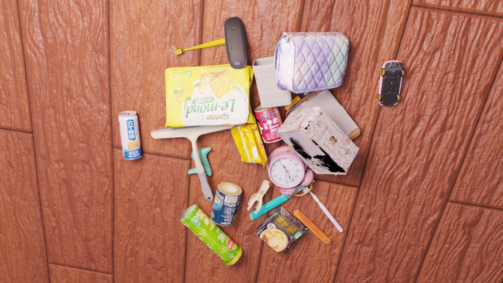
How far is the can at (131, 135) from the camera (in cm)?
104.0
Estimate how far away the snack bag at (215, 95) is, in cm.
94.7
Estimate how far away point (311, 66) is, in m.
0.813
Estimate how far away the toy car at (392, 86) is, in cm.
91.8
